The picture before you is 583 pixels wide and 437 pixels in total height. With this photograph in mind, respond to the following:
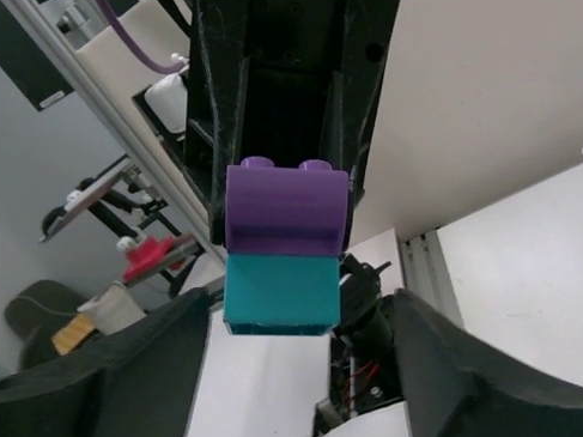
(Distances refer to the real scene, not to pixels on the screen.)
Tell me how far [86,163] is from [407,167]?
83.71 inches

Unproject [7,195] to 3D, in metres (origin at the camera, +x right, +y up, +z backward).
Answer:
(-1.527, 0.120, -2.607)

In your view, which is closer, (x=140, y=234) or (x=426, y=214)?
(x=426, y=214)

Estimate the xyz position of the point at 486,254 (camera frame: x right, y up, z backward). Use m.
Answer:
(0.282, -0.052, -0.661)

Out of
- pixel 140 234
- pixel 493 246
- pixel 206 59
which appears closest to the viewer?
pixel 206 59

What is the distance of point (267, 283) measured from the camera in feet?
0.41

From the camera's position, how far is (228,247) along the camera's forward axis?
12.7 centimetres

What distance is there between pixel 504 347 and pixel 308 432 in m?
0.26

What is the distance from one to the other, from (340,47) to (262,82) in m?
0.04

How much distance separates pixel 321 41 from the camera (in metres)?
0.20

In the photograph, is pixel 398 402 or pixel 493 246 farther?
pixel 493 246

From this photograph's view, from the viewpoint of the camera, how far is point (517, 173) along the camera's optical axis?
2.584ft

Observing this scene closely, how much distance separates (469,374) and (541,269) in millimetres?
573

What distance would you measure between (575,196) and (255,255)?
0.67 metres

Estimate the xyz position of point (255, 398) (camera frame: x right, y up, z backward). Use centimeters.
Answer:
(-5.4, -27.0, -69.8)

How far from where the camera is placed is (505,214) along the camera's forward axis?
0.71 m

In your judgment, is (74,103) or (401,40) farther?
(74,103)

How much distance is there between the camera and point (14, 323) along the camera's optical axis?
2.60 m

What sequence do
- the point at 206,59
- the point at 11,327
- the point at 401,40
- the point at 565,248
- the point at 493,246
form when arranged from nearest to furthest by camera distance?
the point at 206,59 → the point at 565,248 → the point at 493,246 → the point at 401,40 → the point at 11,327

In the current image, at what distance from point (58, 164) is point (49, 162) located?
4.2 centimetres

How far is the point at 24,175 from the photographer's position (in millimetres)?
2557

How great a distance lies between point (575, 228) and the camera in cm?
59.8

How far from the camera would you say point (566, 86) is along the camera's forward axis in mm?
719
